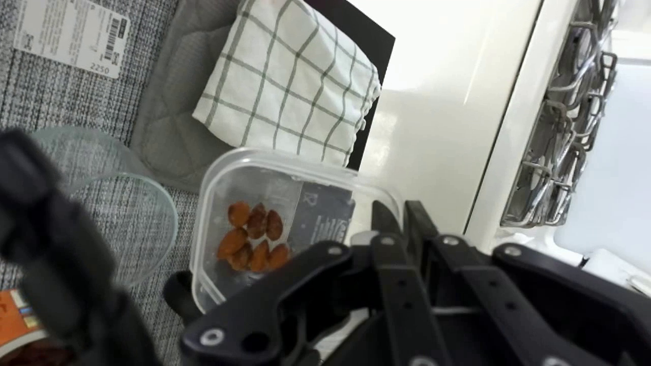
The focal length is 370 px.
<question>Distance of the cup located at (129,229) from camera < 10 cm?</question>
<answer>No.</answer>
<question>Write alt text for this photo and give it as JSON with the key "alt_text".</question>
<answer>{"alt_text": "View past a black robotic gripper of a clear container holding several almonds, next to a folded checked cloth and a clear round vessel on a woven grey surface."}</answer>
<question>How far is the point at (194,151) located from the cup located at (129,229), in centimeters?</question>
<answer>Around 8.2 cm.</answer>
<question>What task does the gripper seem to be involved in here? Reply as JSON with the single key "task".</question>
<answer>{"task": "handling a clear container with a few almonds in it, possibly to move it or to add or remove almonds"}</answer>
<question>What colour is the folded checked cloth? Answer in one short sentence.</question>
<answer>The cloth is white with grey-green lines.</answer>
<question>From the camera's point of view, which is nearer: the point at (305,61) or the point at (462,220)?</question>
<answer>The point at (305,61).</answer>
